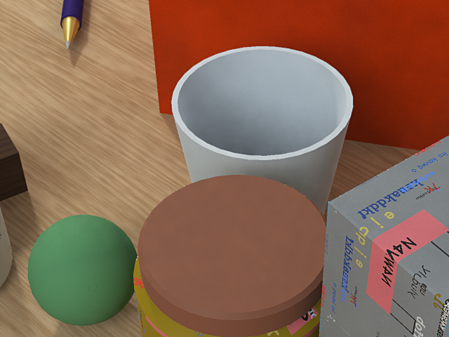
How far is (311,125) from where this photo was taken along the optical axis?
502mm

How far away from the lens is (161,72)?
22.92 inches

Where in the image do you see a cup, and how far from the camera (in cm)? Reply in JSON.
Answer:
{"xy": [264, 118], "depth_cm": 51.4}

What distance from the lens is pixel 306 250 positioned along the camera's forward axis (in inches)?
14.78

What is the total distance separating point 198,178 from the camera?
46.2 cm

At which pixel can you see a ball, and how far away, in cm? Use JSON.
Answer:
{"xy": [82, 269], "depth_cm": 44.2}

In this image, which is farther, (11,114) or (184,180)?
(11,114)

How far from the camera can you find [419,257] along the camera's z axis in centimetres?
28.6

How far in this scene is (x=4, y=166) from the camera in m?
0.535

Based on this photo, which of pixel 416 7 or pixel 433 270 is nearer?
pixel 433 270

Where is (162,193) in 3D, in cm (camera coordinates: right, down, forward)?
(-3.7, 1.5, 55.0)

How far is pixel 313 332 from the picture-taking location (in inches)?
14.73

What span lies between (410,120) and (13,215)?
0.806 feet

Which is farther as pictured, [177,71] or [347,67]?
[177,71]

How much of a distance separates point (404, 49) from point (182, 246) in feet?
0.703

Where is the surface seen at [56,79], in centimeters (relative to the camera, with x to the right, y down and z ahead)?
(-11.7, -6.2, 63.6)

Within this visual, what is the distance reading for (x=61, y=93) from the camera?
0.624 metres

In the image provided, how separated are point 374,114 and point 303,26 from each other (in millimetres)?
74

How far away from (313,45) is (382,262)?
266 millimetres
